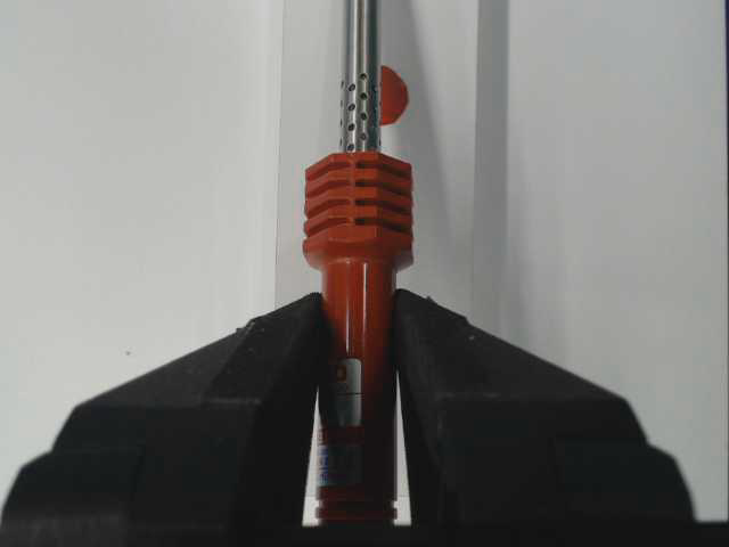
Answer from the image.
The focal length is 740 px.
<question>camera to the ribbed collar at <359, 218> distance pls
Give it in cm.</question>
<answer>15.1 cm</answer>
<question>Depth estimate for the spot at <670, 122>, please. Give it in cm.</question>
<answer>23.1 cm</answer>
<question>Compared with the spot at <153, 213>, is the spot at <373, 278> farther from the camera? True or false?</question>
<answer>false</answer>
